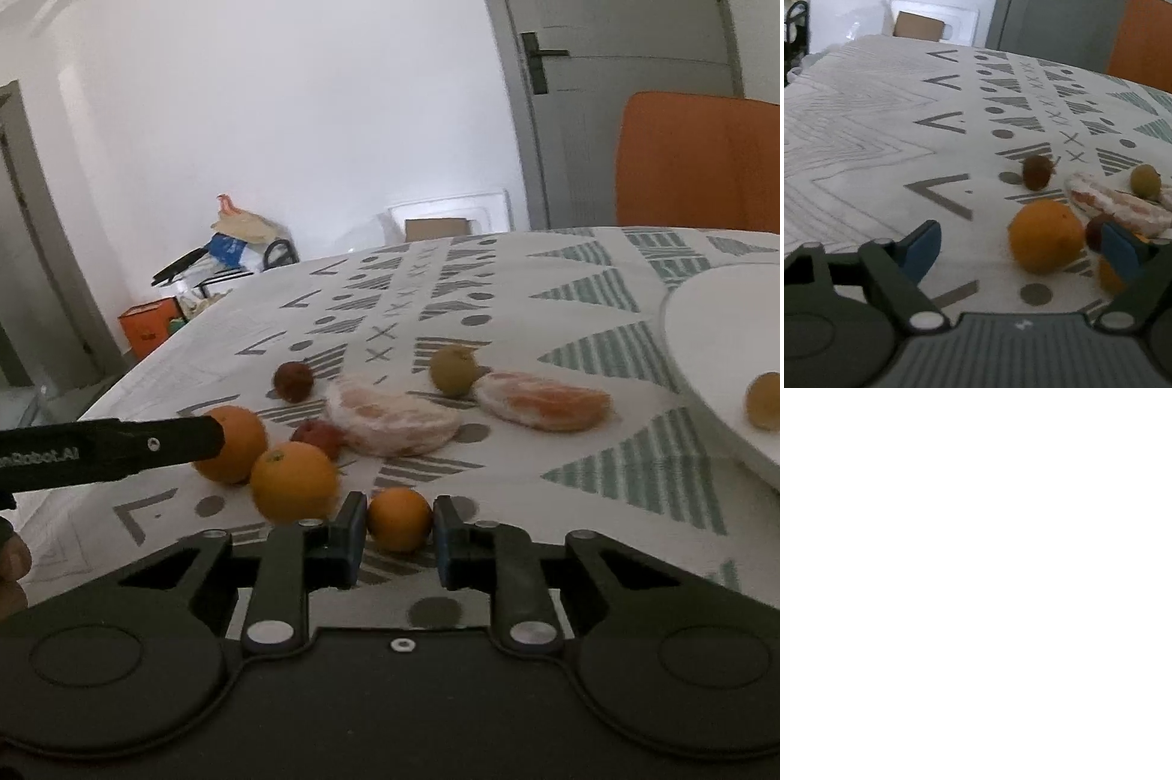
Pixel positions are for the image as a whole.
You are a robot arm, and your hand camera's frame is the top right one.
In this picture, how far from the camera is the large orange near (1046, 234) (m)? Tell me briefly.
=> The estimated depth of the large orange near (1046, 234) from the camera is 0.161 m.
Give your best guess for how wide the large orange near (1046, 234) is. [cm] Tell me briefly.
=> The real width of the large orange near (1046, 234) is roughly 4.2 cm.
